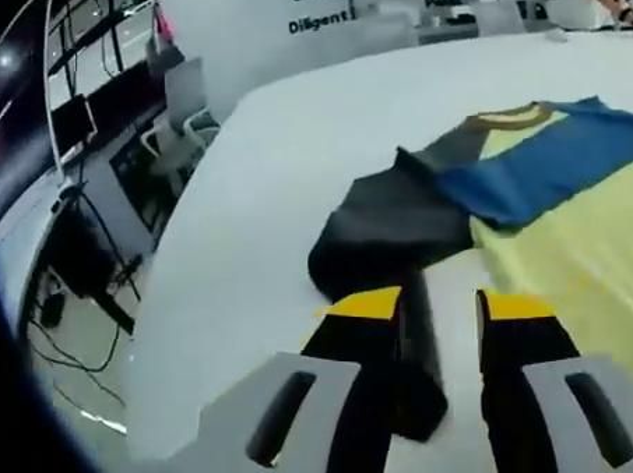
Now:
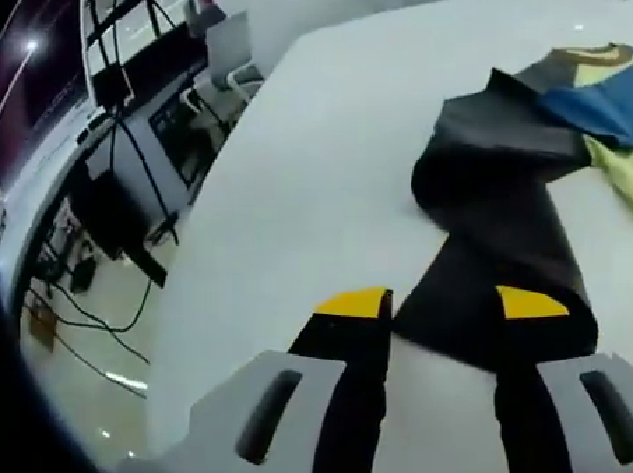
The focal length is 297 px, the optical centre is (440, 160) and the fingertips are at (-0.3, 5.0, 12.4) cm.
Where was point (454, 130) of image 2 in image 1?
[342, 223]
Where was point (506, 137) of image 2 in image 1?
[388, 228]
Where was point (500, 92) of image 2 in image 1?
[404, 171]
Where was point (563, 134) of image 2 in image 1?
[449, 218]
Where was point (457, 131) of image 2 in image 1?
[344, 225]
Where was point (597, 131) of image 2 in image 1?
[482, 213]
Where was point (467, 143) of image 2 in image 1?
[347, 239]
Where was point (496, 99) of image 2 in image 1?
[399, 179]
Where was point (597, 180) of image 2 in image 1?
[475, 263]
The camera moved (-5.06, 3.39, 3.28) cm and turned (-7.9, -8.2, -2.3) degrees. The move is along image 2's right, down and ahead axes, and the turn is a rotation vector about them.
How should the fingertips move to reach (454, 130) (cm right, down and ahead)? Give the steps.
In image 1: (342, 223)
Lens distortion: too large to triangulate
Estimated depth ≈ 17.7 cm
Right of the camera = (x - centre x) * depth / focal length = (454 - 440) * 17.7 / 297 = 0.8 cm
Down from the camera = (y - centre y) * depth / focal length = (130 - 160) * 17.7 / 297 = -1.8 cm
Offset = (right, down, depth) - fingertips = (0.8, -1.8, 17.7) - (-0.3, 5.0, 12.4) = (1.1, -6.8, 5.3) cm
Between the fingers? no
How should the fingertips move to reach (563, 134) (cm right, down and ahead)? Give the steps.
In image 1: (449, 218)
Lens distortion: too large to triangulate
Estimated depth ≈ 20.0 cm
Right of the camera ≈ 8.9 cm
Down from the camera ≈ -1.8 cm
Offset = (right, down, depth) - fingertips = (8.9, -1.8, 20.0) - (-0.3, 5.0, 12.4) = (9.2, -6.8, 7.6) cm
Between the fingers? no
